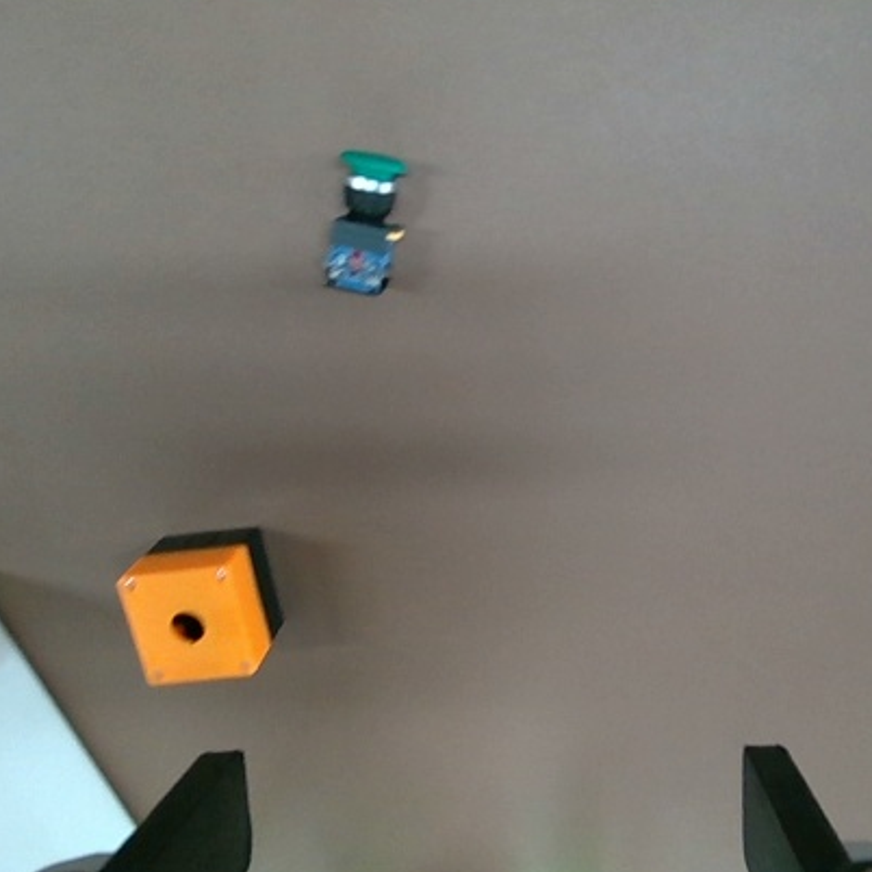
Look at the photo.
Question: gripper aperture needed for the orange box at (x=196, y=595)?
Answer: 9.2 cm

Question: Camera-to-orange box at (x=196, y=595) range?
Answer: 52.1 cm

